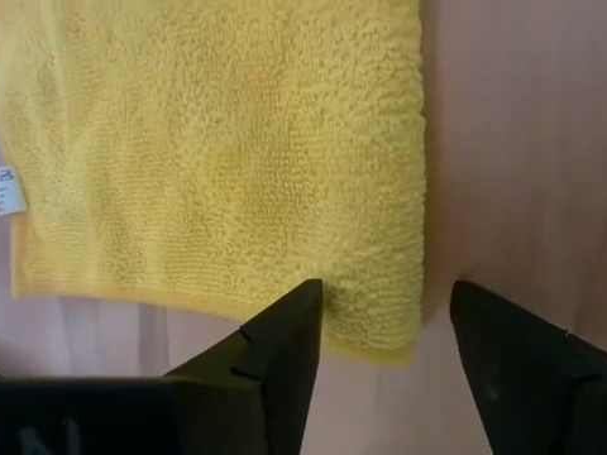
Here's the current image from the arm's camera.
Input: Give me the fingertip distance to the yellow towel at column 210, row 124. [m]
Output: 0.076
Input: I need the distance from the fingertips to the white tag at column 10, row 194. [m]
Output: 0.182
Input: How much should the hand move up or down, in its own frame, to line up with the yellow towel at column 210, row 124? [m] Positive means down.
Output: -0.044
